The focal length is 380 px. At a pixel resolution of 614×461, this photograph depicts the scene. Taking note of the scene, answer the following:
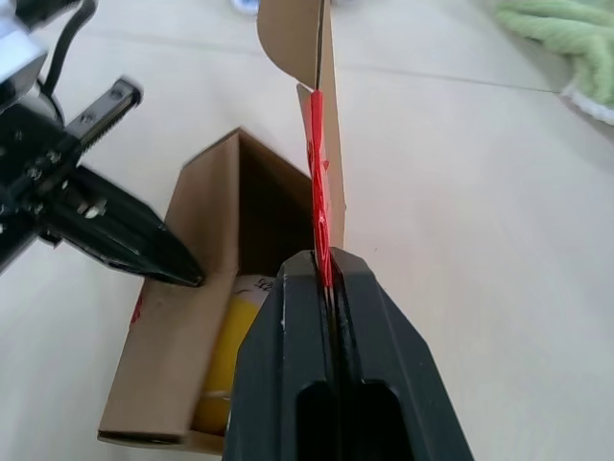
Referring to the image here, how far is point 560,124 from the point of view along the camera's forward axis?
277 millimetres

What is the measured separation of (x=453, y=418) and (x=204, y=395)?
10.2cm

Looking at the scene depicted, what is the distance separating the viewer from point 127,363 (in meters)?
0.163

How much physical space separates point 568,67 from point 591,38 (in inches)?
1.00

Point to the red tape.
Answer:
[318, 182]

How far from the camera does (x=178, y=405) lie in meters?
0.131

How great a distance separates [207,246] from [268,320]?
0.114 m

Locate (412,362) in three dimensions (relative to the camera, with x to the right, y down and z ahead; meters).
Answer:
(0.018, 0.022, 0.061)

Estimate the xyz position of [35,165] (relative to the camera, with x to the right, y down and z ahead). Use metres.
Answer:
(-0.107, -0.026, 0.151)

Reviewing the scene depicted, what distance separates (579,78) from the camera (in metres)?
0.278

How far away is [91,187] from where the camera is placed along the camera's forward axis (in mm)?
161

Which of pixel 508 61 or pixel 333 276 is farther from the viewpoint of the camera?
pixel 508 61

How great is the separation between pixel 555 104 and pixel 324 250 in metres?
0.299

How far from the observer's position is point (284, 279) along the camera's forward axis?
0.243 feet

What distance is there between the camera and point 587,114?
0.907 ft

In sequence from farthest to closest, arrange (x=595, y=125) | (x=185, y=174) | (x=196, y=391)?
(x=595, y=125) > (x=185, y=174) > (x=196, y=391)

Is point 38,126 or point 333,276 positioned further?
point 38,126

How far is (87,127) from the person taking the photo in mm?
177
